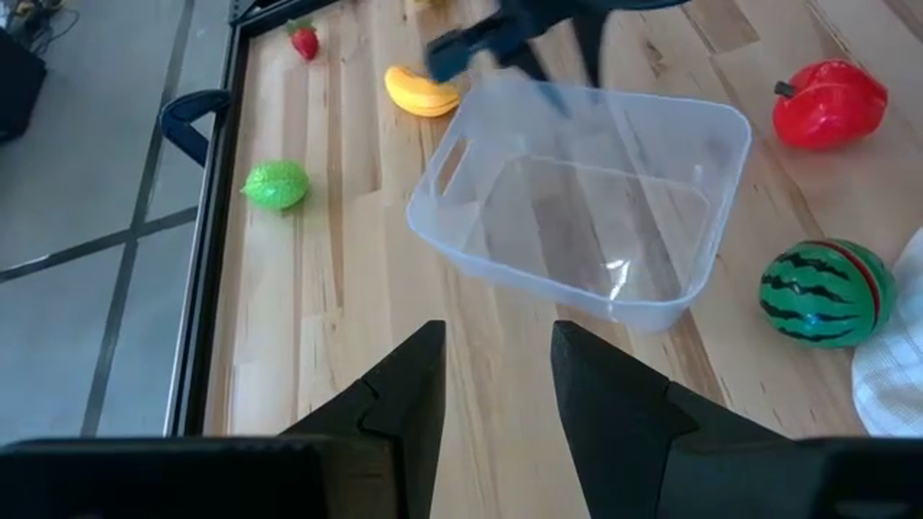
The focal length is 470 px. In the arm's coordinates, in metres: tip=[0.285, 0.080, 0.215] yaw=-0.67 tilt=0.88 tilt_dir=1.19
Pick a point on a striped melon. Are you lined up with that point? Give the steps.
Striped melon: at (825, 293)
Going straight down, the gripper lands at: (598, 447)
Gap right in the picture ≈ 0.132 m
Gap up in the picture ≈ 0.068 m
Picture right, in the arm's axes = (cos(yaw), sin(yaw)) = (cos(-0.67), sin(-0.67)) = (0.784, -0.621)
Picture up, in the arm's axes = (-sin(yaw), cos(yaw)) = (0.621, 0.784)
Move = gap right * picture right + gap up * picture up = 0.132 * (0.784, -0.621) + 0.068 * (0.621, 0.784) = (0.146, -0.029) m
Target = tip + move = (0.285, 0.080) + (0.146, -0.029) = (0.431, 0.051) m
Distance to move = sqrt(0.146^2 + (-0.029)^2) = 0.149 m
Lined up (within 0.02 m)? 0.149 >= 0.02, so no
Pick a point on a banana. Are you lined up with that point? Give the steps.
Banana: at (421, 94)
Going straight down, the gripper lands at: (598, 447)
Gap right in the picture ≈ -0.124 m
Gap up in the picture ≈ 0.327 m
Picture right, in the arm's axes = (cos(yaw), sin(yaw)) = (cos(-0.67), sin(-0.67)) = (0.784, -0.621)
Picture up, in the arm's axes = (-sin(yaw), cos(yaw)) = (0.621, 0.784)
Move = gap right * picture right + gap up * picture up = -0.124 * (0.784, -0.621) + 0.327 * (0.621, 0.784) = (0.106, 0.333) m
Target = tip + move = (0.285, 0.080) + (0.106, 0.333) = (0.391, 0.413) m
Distance to move = sqrt(0.106^2 + 0.333^2) = 0.349 m
Lined up (within 0.02 m)? 0.349 >= 0.02, so no
